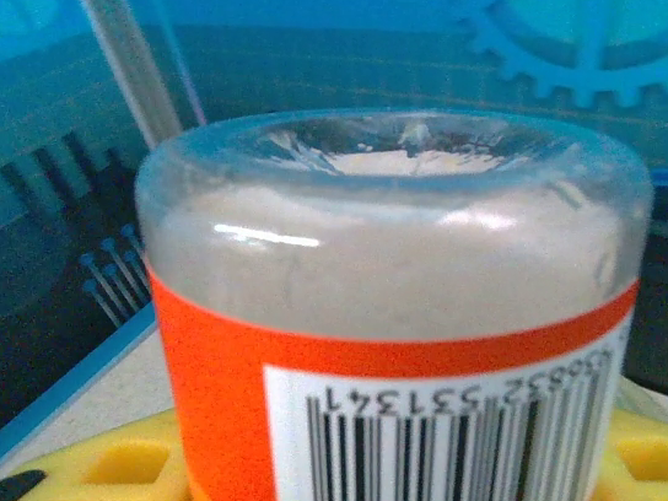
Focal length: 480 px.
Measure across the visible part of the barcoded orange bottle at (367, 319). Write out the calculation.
Physical size ≈ 5.0 cm
Endpoints: (159, 319), (630, 319)
Apparent size = 630 - 159 = 471 px
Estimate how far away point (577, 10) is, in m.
0.384
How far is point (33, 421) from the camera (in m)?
0.654
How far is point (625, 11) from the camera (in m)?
0.368
